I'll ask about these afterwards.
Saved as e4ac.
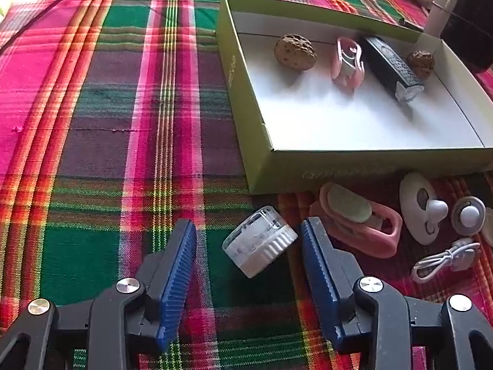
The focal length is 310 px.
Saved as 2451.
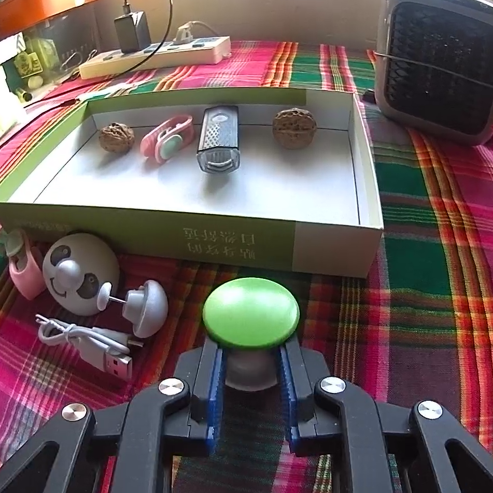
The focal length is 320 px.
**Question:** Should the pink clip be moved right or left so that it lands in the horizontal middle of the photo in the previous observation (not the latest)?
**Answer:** Left.

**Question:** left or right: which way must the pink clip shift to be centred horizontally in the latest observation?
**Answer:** Right.

